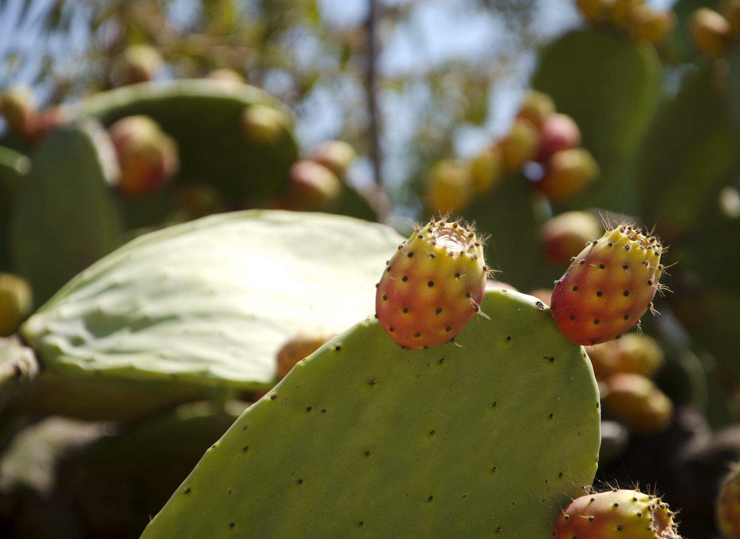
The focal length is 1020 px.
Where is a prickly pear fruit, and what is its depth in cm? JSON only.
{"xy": [431, 285], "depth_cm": 51.0}
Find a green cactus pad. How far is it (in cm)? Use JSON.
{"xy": [405, 441], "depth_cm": 55.9}
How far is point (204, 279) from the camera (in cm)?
67.9
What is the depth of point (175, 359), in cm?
63.5
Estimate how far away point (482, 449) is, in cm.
56.6
